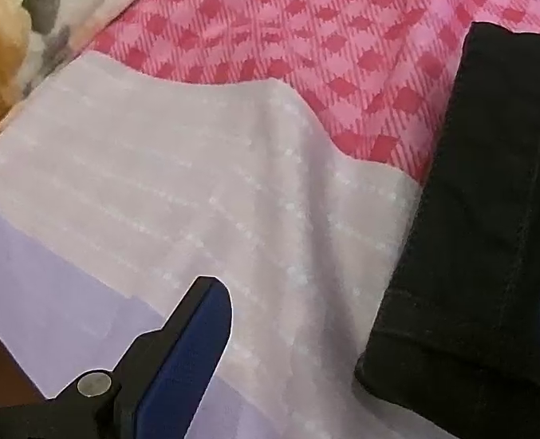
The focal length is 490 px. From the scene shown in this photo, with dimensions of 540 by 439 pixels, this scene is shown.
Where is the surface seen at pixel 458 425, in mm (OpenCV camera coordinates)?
(48, 58, 120)

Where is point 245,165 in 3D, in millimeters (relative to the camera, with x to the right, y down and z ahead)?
(-12, -25, 228)

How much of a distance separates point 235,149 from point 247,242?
56 millimetres

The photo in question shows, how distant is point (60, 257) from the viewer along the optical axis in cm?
24.2

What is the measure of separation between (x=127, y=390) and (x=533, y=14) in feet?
0.925

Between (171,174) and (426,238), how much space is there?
0.146 m

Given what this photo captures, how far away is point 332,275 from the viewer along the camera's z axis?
0.608 ft

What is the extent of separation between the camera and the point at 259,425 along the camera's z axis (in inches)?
6.58

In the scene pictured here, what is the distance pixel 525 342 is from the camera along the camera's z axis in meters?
0.124

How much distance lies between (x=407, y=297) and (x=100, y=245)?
0.525 feet

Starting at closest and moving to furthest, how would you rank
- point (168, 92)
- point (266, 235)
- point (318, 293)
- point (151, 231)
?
point (318, 293) → point (266, 235) → point (151, 231) → point (168, 92)

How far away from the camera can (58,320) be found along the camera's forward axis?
8.81 inches

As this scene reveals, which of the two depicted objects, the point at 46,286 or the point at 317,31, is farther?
the point at 317,31

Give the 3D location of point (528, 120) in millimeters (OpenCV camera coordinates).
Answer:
(89, -33, 150)

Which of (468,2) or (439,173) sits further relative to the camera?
(468,2)

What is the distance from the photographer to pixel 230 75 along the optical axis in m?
0.265

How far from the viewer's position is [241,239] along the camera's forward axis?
0.678 ft

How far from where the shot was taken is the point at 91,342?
8.33 inches

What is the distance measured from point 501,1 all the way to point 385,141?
0.456ft

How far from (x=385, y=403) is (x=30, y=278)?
0.190m

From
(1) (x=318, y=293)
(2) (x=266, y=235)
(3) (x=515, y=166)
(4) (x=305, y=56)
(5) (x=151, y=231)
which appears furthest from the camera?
(4) (x=305, y=56)

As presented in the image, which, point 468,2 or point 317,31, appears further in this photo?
point 317,31

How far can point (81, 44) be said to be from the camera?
34.5 cm
